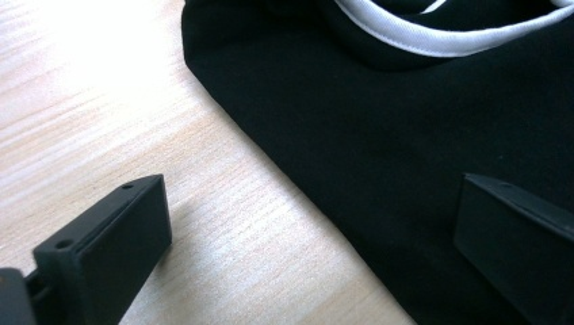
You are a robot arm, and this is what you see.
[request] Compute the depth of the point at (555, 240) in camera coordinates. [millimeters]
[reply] about 58 mm
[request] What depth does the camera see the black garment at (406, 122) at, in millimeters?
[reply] about 101 mm
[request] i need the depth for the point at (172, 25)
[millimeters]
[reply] about 153 mm
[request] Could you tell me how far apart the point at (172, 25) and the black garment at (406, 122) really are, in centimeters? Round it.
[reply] about 13 cm
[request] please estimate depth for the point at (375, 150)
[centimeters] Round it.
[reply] about 10 cm
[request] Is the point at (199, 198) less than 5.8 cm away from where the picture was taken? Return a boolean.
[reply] false
